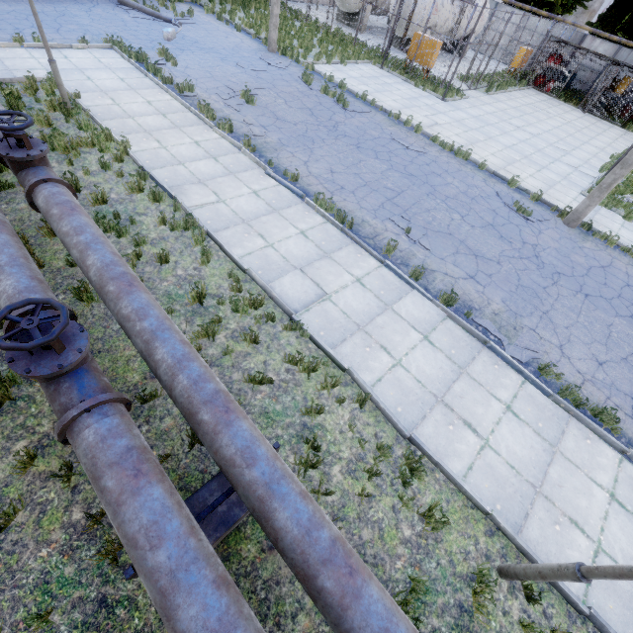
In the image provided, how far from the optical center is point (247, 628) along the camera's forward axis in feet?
8.74

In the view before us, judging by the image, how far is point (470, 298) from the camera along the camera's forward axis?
7.89 meters

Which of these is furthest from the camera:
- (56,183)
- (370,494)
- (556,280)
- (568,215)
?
(568,215)

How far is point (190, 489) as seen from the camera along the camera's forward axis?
13.8 feet

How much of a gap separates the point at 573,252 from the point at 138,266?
12.7 meters

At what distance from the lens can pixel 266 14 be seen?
21906 mm

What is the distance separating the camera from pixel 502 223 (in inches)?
421

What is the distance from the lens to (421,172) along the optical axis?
11867mm

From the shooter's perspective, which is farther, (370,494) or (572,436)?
(572,436)

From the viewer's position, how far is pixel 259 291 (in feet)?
19.7

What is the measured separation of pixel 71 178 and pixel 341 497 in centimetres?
856

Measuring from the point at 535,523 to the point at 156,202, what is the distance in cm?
977

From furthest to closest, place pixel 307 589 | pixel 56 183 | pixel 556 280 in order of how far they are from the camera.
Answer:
pixel 556 280
pixel 56 183
pixel 307 589

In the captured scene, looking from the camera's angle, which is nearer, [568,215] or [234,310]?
[234,310]

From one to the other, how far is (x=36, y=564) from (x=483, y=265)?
1034 cm

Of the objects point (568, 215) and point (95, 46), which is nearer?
point (568, 215)

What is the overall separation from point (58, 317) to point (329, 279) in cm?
501

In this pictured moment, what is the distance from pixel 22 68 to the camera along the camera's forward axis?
10.5 metres

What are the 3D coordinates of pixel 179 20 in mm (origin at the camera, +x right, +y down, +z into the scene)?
(-7635, -16511, 17641)

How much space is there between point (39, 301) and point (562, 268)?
1226 centimetres

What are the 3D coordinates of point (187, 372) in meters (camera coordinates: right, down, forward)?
(-1.57, 0.68, 3.86)

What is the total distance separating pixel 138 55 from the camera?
493 inches

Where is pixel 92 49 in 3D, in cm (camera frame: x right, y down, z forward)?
(-896, -1067, 1266)
